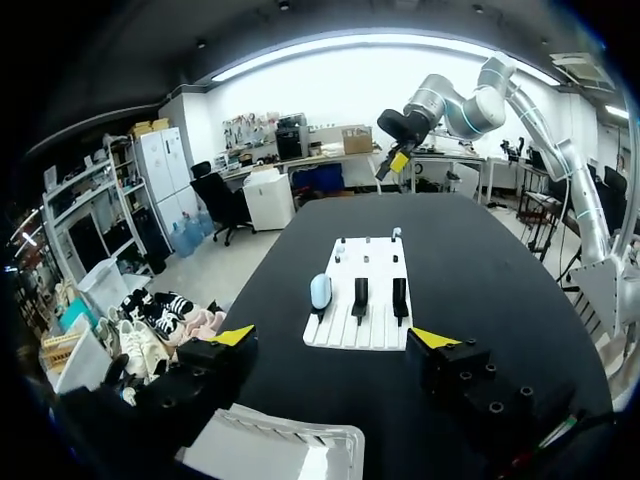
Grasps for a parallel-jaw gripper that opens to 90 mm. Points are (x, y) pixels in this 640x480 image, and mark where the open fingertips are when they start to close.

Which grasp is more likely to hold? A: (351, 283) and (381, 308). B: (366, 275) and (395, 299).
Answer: A

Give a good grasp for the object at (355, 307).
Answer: [[347, 306], [374, 306]]

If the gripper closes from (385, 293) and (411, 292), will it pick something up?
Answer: Yes

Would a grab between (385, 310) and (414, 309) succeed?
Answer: Yes

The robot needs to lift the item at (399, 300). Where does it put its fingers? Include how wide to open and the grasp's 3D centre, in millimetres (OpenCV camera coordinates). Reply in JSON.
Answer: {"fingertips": [[385, 306], [412, 305]], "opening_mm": 42, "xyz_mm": [99, 83, 307]}

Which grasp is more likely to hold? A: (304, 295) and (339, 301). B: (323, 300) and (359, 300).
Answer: A

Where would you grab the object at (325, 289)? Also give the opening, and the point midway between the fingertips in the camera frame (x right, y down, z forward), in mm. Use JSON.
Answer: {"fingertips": [[308, 296], [335, 298]], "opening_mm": 43, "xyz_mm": [-20, 71, 322]}

